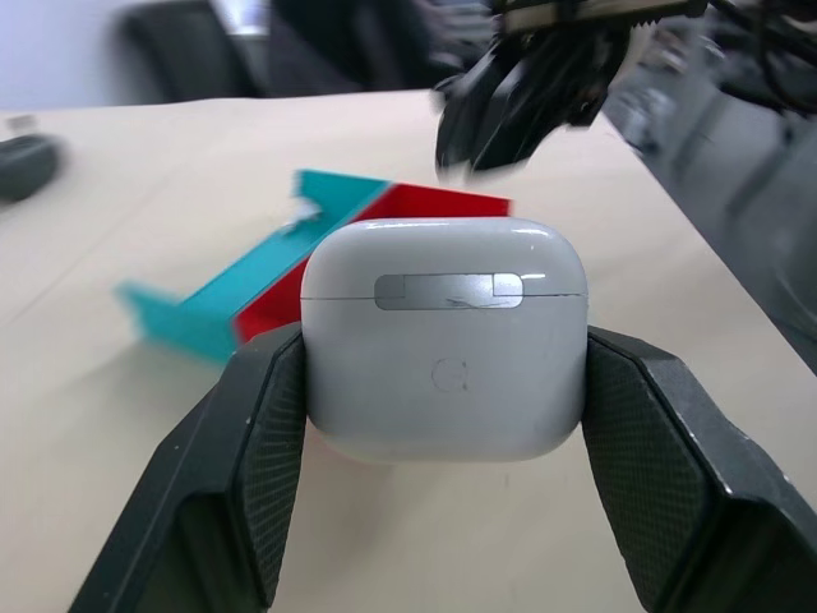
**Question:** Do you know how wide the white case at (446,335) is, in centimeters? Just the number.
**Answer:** 5.1

